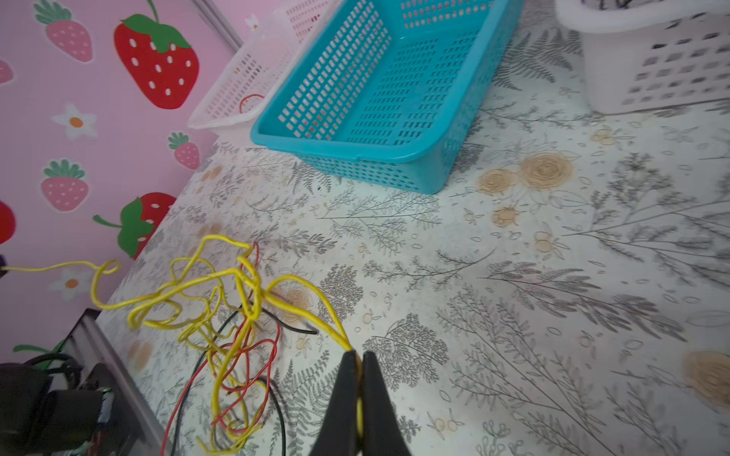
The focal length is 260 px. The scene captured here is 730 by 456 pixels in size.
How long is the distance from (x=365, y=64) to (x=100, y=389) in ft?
2.01

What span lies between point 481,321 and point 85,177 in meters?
0.77

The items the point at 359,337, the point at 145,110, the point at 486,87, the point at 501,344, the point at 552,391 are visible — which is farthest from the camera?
the point at 145,110

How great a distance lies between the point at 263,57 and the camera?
587mm

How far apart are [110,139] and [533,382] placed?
0.82 meters

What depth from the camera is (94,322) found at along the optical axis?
526 millimetres

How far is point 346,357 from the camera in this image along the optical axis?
0.09m

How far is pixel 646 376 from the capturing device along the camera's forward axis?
0.15 m

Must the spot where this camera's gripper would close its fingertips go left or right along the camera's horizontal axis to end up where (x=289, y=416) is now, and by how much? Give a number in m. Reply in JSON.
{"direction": "left", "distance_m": 0.067}

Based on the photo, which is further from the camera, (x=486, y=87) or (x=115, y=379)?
(x=115, y=379)

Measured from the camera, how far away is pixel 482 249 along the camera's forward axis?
22.9 centimetres

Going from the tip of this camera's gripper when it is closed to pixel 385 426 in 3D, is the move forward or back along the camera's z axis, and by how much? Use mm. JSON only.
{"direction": "back", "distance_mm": 33}

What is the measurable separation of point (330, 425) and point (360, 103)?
425 millimetres

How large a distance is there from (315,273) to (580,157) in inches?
11.18

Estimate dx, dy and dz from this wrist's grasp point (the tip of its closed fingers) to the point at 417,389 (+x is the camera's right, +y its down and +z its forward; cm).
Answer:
(4.6, 7.4, 10.8)

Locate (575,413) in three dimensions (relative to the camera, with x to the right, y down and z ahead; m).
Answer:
(0.132, 0.111, 0.158)

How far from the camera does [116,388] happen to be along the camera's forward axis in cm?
37.7

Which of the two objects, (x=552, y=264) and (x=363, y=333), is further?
(x=363, y=333)

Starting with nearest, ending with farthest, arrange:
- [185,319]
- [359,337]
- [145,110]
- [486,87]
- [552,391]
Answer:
1. [552,391]
2. [359,337]
3. [486,87]
4. [185,319]
5. [145,110]

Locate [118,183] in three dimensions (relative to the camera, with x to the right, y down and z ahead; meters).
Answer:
(-0.552, -0.082, 0.583)

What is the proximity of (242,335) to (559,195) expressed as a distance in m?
0.33

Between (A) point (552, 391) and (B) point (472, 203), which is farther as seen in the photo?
(B) point (472, 203)

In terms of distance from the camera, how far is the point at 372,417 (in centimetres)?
6.4

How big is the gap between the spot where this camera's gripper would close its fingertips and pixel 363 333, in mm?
158

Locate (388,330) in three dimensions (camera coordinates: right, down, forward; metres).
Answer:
(0.026, 0.093, 0.235)

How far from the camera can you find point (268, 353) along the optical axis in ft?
0.94

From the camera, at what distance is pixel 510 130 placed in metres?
0.27
